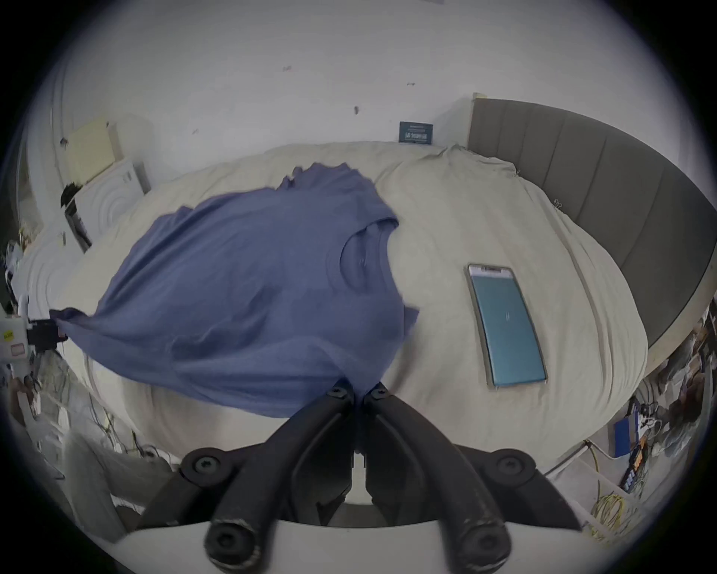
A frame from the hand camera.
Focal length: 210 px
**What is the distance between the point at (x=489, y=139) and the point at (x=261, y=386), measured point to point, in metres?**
I get 1.03m.

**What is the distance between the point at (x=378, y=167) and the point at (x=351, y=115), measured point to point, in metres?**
I get 0.64m.

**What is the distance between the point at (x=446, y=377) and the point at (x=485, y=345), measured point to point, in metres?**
I get 0.06m.

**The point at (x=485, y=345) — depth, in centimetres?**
I'd say 19cm.

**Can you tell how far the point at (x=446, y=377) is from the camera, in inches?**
Close to 7in.

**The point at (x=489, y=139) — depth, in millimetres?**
Depth: 613mm.

